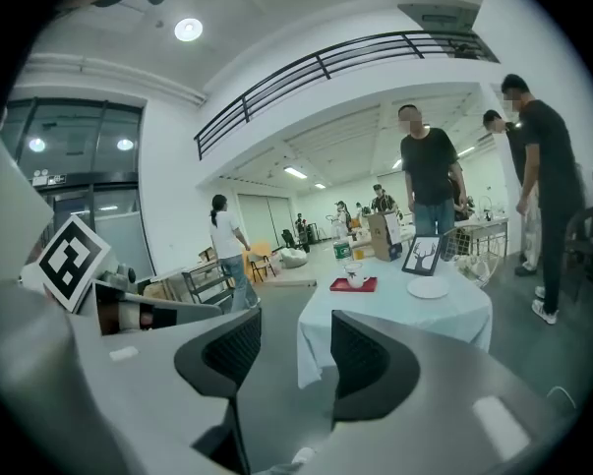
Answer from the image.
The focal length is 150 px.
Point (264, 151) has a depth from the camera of 2.71 meters.
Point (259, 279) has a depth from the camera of 3.66 meters.
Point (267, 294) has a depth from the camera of 2.53 meters.
